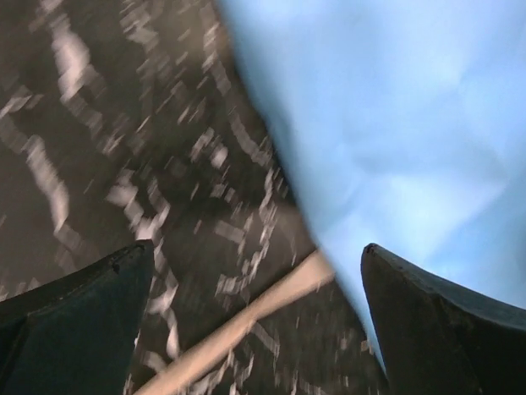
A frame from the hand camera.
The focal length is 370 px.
Which side of the light blue paper at pixel (391, 82) do I nudge, right or left, so it ends up farther from the middle of the image? -> left
If the image is split into two equal columns numbered 0 and 1 from the right, which holds the light blue paper at pixel (391, 82), column 0 or column 1? -> column 0
